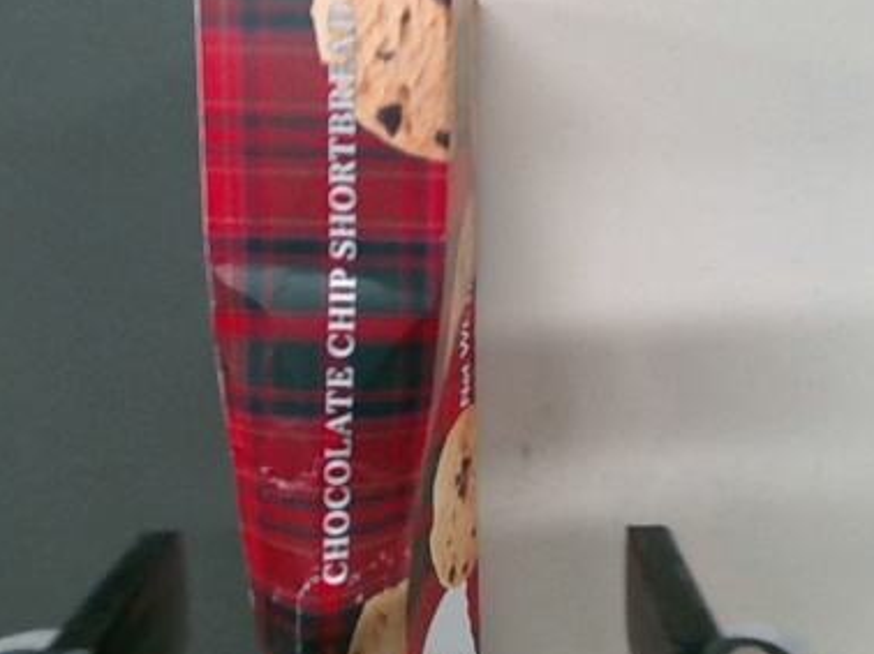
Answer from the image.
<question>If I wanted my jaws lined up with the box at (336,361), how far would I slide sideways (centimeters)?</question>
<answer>Left by 0.6 cm</answer>
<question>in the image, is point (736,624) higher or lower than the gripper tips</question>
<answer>Lower</answer>
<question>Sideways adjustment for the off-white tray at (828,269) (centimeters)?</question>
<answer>Right by 10.4 cm</answer>
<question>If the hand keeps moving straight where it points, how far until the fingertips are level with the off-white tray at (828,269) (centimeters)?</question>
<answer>6.7 cm</answer>
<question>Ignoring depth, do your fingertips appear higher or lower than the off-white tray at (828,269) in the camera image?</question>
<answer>Lower</answer>
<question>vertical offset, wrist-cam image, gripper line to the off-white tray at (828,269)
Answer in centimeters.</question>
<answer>Up by 3.9 cm</answer>
